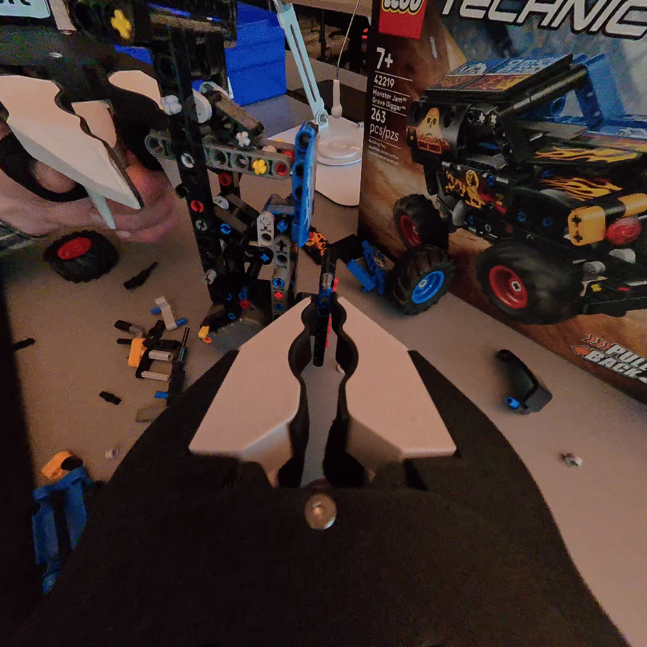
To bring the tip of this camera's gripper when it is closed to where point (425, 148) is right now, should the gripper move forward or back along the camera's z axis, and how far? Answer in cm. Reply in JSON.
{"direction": "forward", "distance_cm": 3.1}

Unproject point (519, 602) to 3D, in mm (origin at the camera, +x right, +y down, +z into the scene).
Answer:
(29, 41, 40)

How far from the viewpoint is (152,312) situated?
9.52 inches

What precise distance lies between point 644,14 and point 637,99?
27 mm

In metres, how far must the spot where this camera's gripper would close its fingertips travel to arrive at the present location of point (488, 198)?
0.125

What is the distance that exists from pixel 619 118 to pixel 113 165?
0.714 feet

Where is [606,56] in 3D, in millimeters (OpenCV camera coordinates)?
(114, -108, 110)

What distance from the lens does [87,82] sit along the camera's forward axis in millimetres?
157

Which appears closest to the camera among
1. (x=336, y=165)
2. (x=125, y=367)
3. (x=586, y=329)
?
(x=586, y=329)

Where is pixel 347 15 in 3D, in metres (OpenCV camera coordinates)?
(0.182, -2.296, 2.023)

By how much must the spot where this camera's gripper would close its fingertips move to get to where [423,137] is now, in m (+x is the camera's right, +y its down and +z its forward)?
(0.066, -0.108, 0.027)

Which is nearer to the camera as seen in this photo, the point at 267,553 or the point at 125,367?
the point at 267,553

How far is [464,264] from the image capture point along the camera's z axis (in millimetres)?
216

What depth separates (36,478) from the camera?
6.95 inches

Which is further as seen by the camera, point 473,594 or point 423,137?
point 423,137

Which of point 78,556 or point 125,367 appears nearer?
point 78,556

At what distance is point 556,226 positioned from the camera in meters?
0.157

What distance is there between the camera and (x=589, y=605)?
43 millimetres

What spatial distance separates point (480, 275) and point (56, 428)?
0.334 metres

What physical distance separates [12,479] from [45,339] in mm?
120

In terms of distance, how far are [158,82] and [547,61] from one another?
0.533ft

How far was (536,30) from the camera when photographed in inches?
4.67

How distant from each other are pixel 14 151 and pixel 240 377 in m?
0.171

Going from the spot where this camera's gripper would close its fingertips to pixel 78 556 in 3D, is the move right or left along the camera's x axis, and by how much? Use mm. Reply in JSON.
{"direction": "left", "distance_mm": 43}

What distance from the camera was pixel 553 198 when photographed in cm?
15.0

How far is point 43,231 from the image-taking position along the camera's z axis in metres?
0.231

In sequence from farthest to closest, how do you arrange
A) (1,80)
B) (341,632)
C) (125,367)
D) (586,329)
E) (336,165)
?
(336,165)
(125,367)
(586,329)
(1,80)
(341,632)
